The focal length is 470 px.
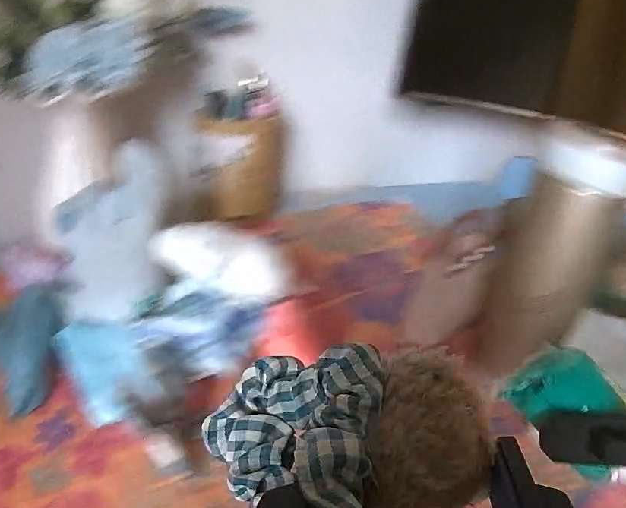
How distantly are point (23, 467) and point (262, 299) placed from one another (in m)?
0.19

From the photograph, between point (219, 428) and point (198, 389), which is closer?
point (219, 428)

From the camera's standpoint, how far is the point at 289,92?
1.832 feet

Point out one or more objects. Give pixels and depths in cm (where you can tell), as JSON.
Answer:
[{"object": "brown plush toy", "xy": [424, 437], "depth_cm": 10.2}, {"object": "green-and-white checked ruffle", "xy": [295, 429]}]

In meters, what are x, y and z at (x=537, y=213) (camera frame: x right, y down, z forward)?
(0.137, -0.028, 0.266)

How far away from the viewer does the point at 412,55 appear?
49.7 centimetres

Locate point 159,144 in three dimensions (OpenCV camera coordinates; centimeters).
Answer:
(-18.0, -12.8, 51.0)

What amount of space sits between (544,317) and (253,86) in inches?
15.44

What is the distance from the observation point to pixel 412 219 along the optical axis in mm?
575

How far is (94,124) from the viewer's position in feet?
1.19

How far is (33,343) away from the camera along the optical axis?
28.1 centimetres

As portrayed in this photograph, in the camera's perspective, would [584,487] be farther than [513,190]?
No

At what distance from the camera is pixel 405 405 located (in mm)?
107

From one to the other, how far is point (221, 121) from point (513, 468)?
0.44m

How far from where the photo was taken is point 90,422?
0.26m

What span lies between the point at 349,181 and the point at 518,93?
277 mm

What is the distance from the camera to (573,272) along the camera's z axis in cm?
26.1

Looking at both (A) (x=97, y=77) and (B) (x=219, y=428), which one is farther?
(A) (x=97, y=77)
